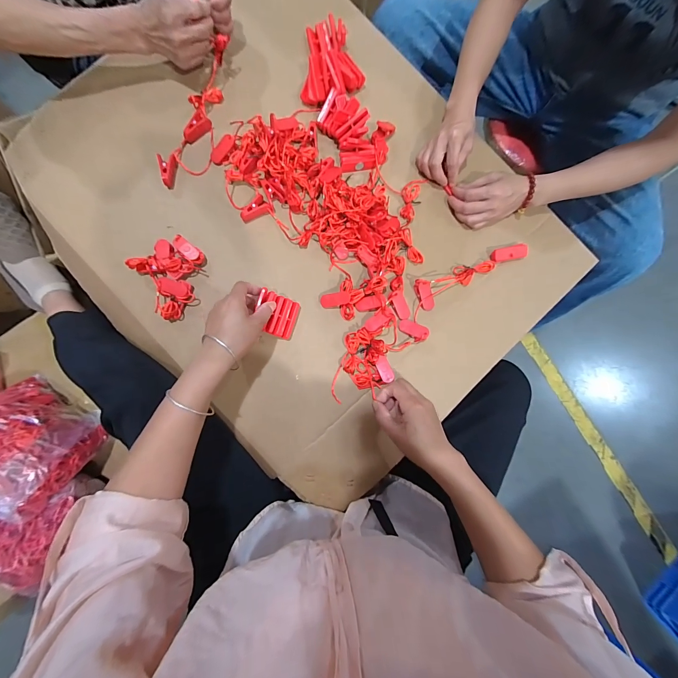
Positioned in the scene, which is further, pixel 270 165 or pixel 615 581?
pixel 615 581

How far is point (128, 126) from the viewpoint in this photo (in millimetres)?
481

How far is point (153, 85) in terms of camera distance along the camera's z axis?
49.2 cm

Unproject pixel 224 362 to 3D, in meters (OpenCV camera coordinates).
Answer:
(-0.138, 0.028, 0.364)

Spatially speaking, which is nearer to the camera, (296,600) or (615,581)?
(296,600)

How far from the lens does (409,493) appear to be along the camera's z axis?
47.9cm

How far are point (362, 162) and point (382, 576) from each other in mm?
559

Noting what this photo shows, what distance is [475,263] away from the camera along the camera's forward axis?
1.667 ft

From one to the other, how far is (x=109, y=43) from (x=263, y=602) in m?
0.727

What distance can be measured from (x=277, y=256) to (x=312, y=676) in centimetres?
46.8

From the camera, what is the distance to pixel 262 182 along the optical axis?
48.5 cm

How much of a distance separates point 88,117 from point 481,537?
82.8 cm

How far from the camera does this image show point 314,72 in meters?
0.487

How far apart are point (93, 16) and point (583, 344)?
134.9 cm

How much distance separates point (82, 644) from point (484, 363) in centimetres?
62.0

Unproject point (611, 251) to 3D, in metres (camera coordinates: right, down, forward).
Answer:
(0.474, -0.153, 0.524)

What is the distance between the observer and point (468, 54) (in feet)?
1.611

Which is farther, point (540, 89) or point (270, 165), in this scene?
point (540, 89)

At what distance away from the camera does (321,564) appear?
29.4cm

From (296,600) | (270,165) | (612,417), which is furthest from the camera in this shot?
(612,417)

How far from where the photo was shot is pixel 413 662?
0.216 meters

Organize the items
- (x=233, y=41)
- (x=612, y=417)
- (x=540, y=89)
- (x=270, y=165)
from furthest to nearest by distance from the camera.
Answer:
1. (x=612, y=417)
2. (x=540, y=89)
3. (x=233, y=41)
4. (x=270, y=165)

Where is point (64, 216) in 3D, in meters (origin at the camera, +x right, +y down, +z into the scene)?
(-0.423, -0.189, 0.464)
